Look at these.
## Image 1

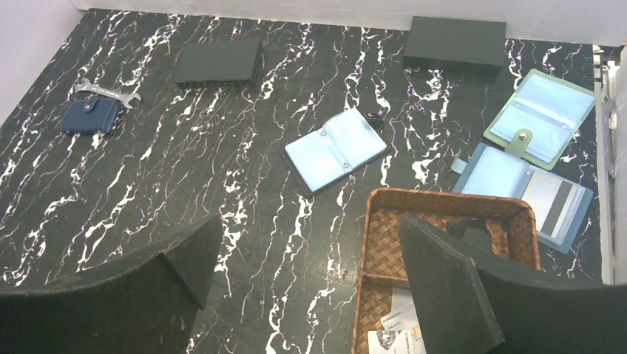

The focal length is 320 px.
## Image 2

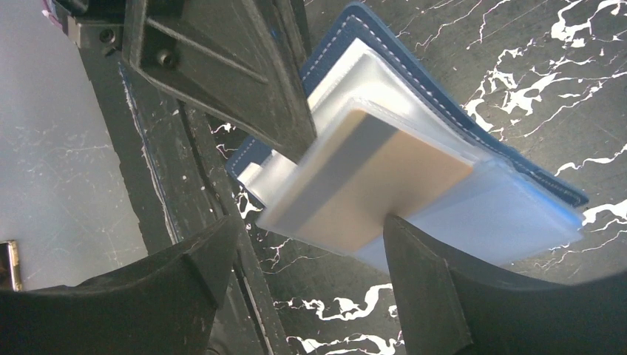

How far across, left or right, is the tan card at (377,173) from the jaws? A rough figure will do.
Right by 3 cm.
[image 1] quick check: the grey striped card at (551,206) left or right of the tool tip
Right.
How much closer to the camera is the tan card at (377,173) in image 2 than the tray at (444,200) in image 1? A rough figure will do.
28 cm.
